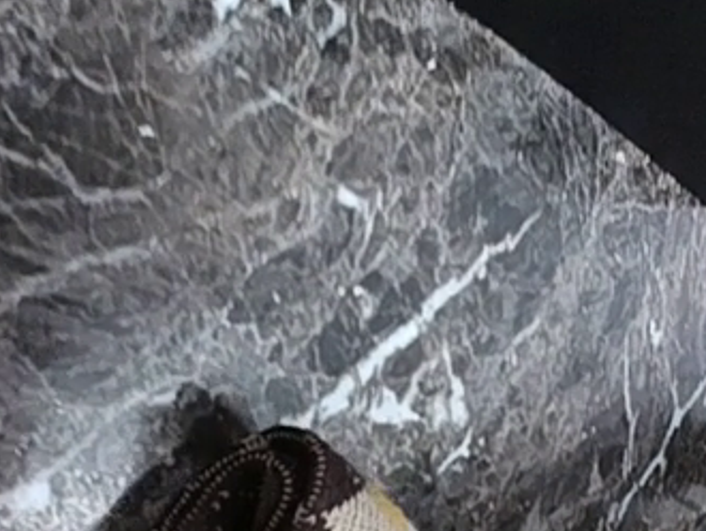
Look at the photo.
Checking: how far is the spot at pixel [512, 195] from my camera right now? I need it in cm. Approximately 22.0 cm.
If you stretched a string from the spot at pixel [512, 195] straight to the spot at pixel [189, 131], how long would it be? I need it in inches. Approximately 4.6 in.
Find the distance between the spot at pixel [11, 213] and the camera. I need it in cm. Approximately 11.2 cm.
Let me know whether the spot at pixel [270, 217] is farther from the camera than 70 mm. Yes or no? Yes.
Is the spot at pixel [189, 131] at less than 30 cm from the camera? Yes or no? Yes.
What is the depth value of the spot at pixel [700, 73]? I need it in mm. Approximately 198 mm.
